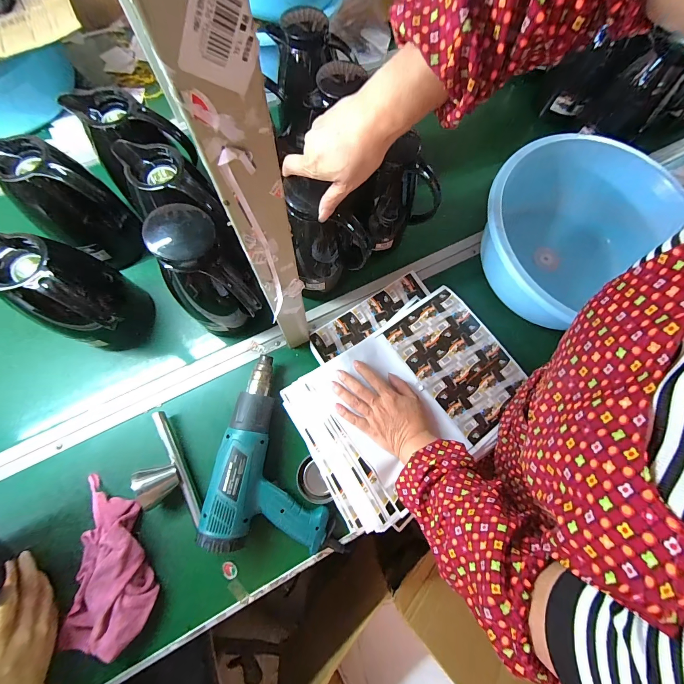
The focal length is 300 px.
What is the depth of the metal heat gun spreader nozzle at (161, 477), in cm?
46.5
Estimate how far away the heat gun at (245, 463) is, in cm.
46.7
